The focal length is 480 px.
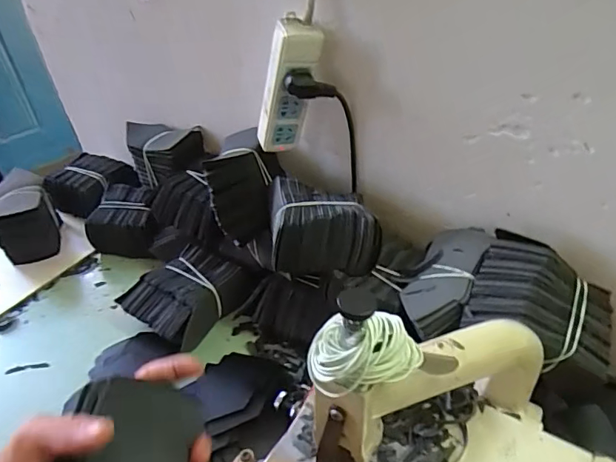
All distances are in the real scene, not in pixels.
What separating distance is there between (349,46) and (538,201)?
285mm

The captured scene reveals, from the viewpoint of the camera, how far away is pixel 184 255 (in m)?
0.753

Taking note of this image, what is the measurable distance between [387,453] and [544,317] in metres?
0.202

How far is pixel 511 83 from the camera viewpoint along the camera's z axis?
47.9cm

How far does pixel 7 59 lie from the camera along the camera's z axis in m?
2.216

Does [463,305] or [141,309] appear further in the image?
[141,309]

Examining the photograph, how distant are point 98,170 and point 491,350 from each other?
33.12 inches

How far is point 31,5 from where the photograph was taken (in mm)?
961

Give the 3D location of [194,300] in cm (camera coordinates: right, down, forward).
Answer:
(-16.2, 10.0, 68.6)

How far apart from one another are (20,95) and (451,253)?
94.04 inches

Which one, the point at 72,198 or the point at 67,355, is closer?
the point at 67,355

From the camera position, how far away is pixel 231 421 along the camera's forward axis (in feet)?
1.848

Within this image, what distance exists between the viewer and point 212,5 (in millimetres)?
761

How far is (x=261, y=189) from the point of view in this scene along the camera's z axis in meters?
0.690

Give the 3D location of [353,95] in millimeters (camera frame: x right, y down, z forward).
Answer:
(58, -172, 603)

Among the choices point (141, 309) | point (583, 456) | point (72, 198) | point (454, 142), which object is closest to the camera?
point (583, 456)

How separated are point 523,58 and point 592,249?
0.231 m

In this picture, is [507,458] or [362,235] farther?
[362,235]

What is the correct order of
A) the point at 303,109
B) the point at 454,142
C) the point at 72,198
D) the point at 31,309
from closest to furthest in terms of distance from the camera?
1. the point at 454,142
2. the point at 303,109
3. the point at 31,309
4. the point at 72,198

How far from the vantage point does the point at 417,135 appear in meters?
0.581

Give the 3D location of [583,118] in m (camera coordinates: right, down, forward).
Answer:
(0.269, -0.110, 0.459)

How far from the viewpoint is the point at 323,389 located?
1.038 feet

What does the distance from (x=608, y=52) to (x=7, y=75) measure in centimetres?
252.3
